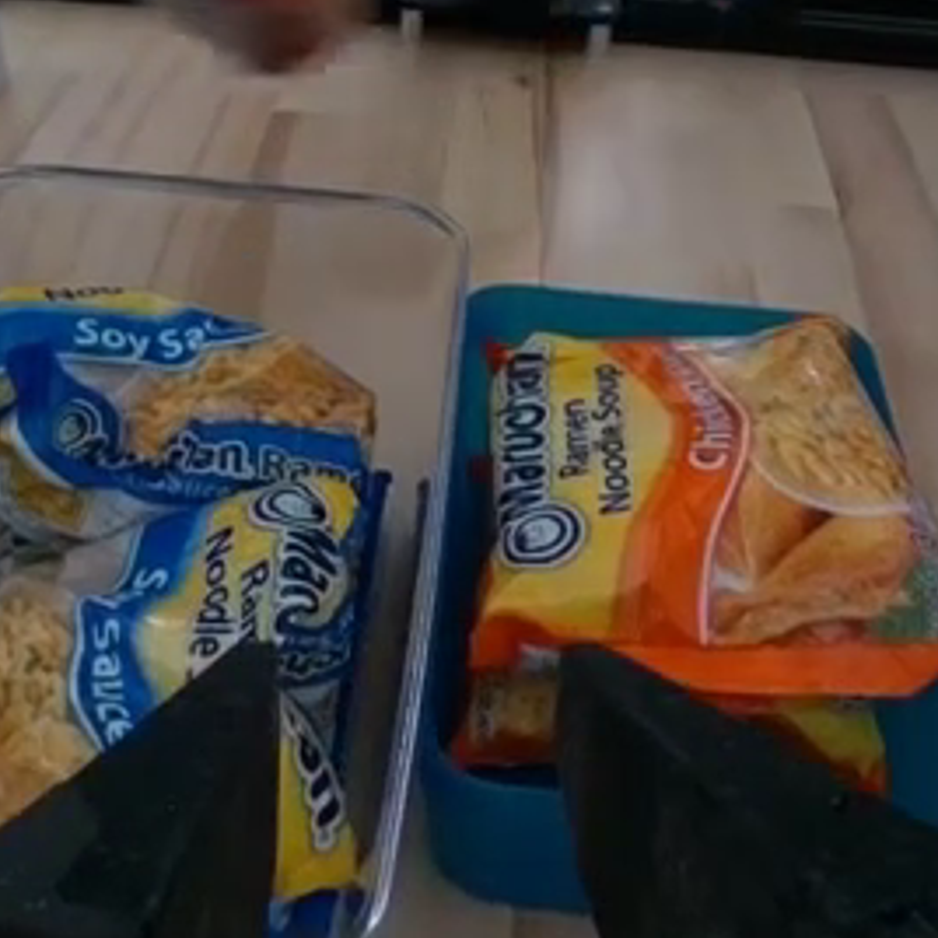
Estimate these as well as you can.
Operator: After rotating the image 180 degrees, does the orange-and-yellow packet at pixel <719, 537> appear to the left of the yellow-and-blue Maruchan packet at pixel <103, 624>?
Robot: yes
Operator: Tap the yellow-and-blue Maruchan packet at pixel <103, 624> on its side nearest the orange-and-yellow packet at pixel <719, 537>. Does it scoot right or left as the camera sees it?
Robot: left
